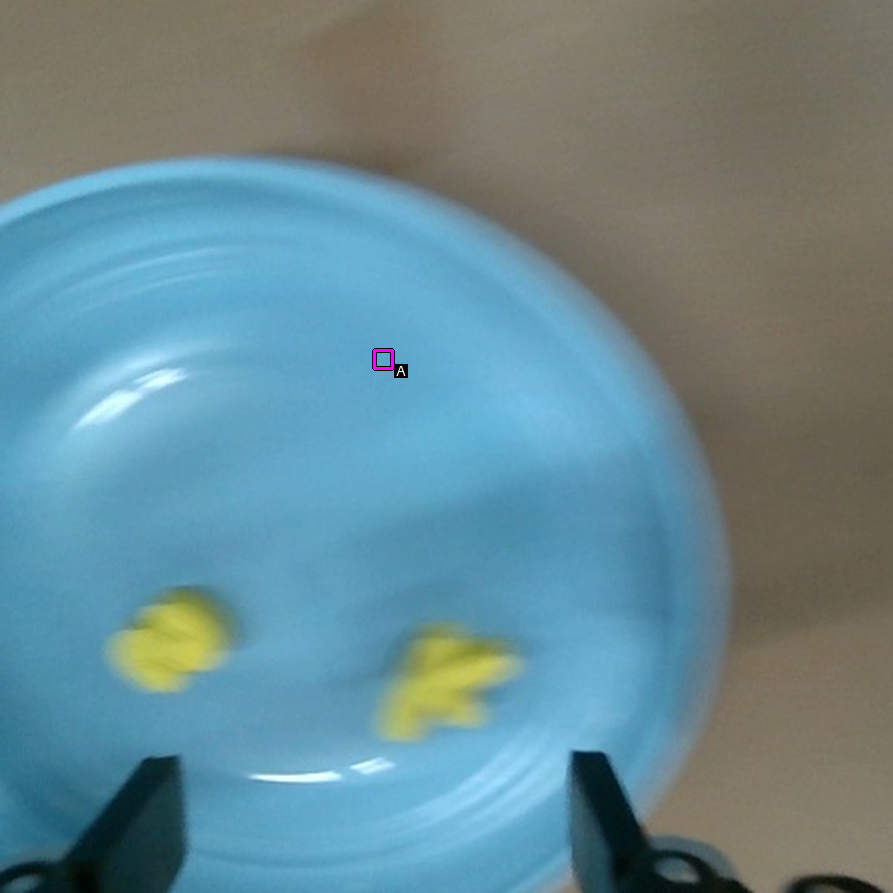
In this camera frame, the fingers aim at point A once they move up.
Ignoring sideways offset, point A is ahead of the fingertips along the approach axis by 0.3 inches.
